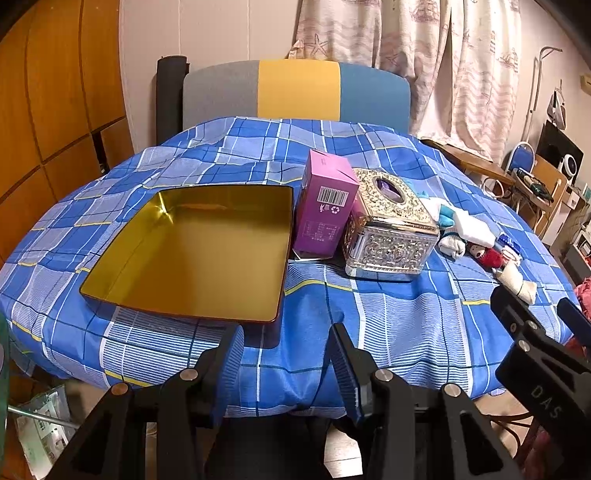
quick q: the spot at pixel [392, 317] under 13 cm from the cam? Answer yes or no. no
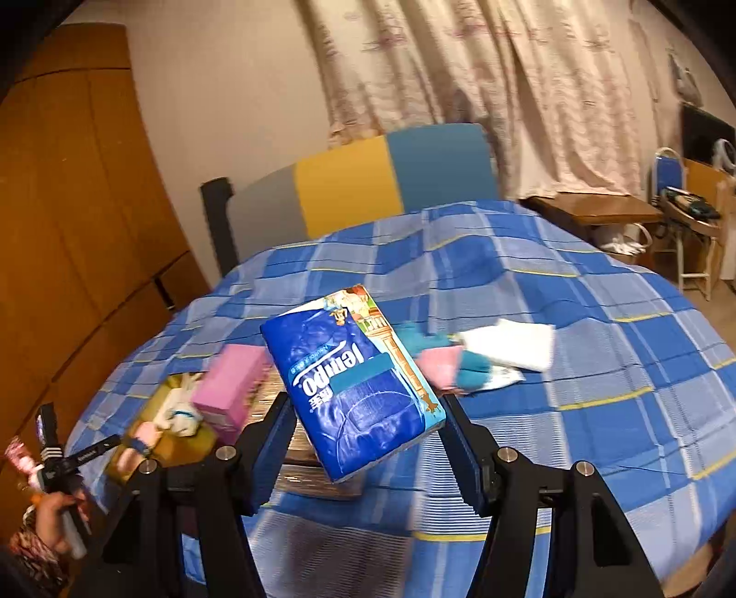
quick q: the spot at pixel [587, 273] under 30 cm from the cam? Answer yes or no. no
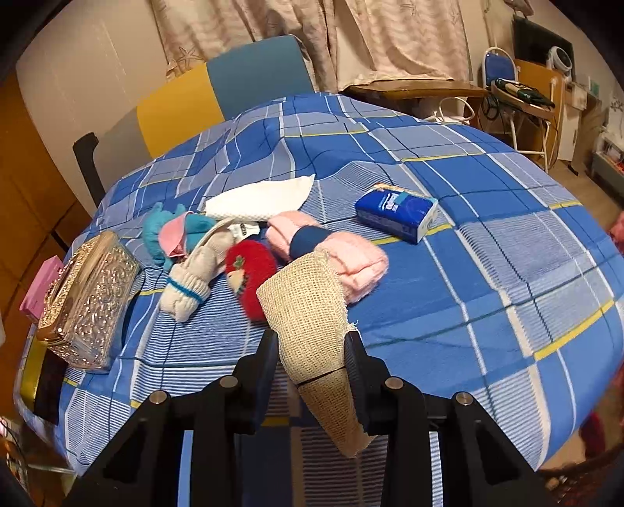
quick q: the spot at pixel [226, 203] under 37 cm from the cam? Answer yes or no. yes
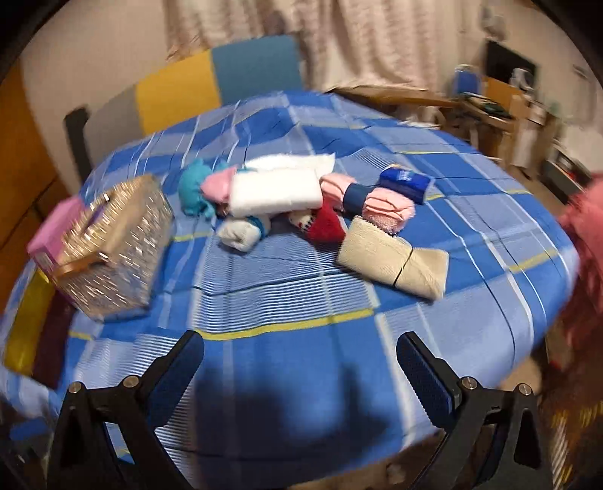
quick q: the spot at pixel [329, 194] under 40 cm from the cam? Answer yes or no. yes
